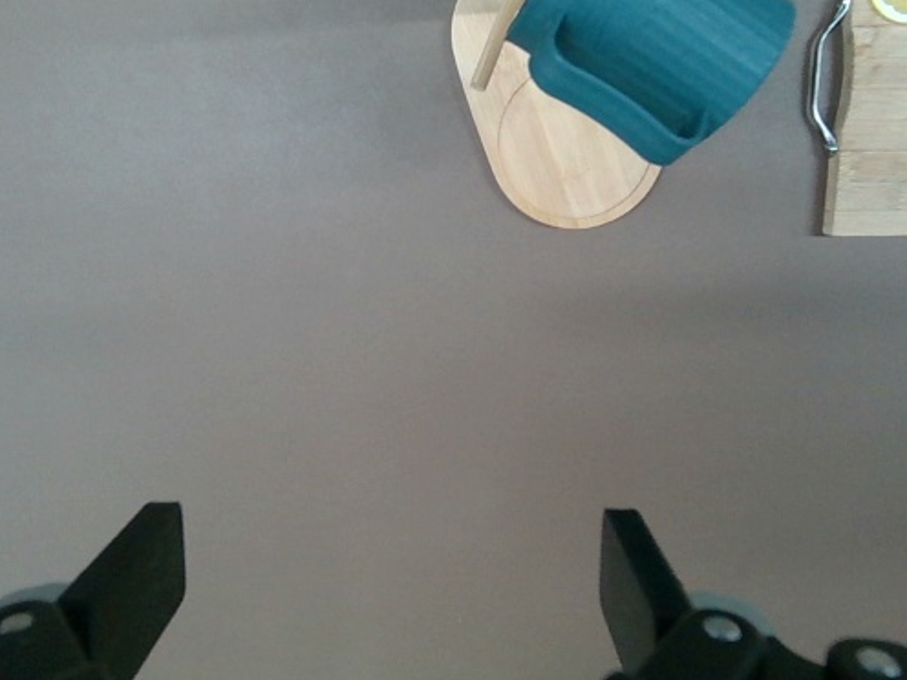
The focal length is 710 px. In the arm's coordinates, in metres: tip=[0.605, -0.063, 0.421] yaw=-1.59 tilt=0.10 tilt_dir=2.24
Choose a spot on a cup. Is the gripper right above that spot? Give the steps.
Cup: pixel (646, 26)
Where the gripper would land: (465, 278)
Offset right in the picture ≈ 0.080 m
Offset up in the picture ≈ 0.139 m
Picture right, in the arm's axes = (cos(yaw), sin(yaw)) = (cos(-1.59), sin(-1.59)) = (-0.019, -1.000)
Picture up, in the arm's axes = (-sin(yaw), cos(yaw)) = (1.000, -0.019)
Move = offset right × picture right + offset up × picture up = 0.080 × (-0.019, -1.000) + 0.139 × (1.000, -0.019) = (0.137, -0.083) m
Goal = tip + move = (0.605, -0.063) + (0.137, -0.083) = (0.742, -0.146) m
Distance to move = √(0.137² + (-0.083)²) = 0.160 m
Lined up (within 0.02 m)? 0.160 ≥ 0.02, so no
